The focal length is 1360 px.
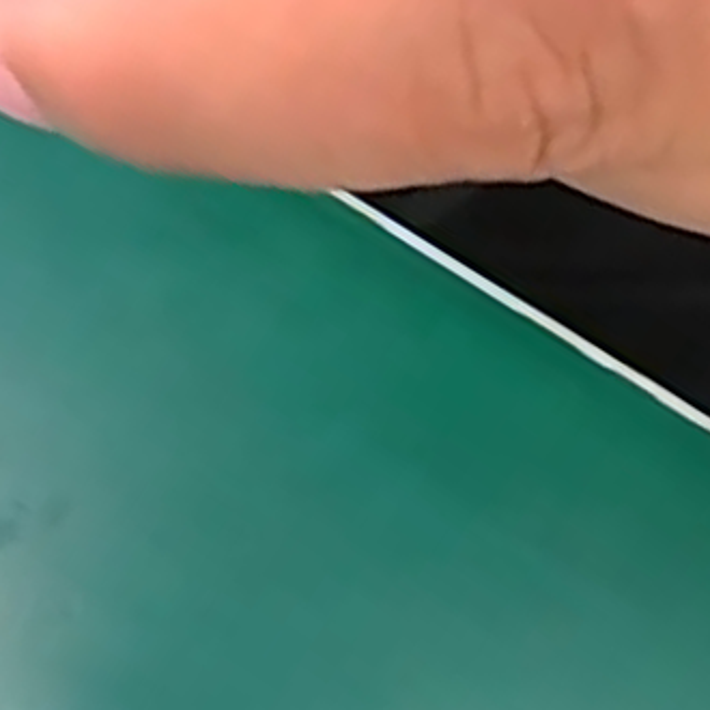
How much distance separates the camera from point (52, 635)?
0.185 metres

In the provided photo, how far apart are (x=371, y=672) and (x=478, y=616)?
17mm

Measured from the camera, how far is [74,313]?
7.79 inches

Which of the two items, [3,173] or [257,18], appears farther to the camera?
[3,173]

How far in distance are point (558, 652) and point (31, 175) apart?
0.104 metres

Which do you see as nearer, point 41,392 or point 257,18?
point 257,18

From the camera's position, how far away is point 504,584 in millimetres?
188

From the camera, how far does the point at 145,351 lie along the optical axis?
196 millimetres

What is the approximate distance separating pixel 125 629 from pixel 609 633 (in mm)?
67

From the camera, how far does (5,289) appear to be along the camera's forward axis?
0.199m

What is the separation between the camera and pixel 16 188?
203 millimetres

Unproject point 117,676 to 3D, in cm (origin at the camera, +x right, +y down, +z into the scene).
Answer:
(-3.3, 4.4, 18.4)

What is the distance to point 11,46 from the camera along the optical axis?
0.091 meters

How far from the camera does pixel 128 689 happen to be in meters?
0.183

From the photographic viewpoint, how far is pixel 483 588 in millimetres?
188

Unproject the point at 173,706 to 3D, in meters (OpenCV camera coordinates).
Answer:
(-0.025, 0.048, 0.183)

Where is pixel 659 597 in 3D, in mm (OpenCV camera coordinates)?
(42, 33, 189)

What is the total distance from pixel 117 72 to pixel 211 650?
116 millimetres

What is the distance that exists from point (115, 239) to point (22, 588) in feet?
0.172
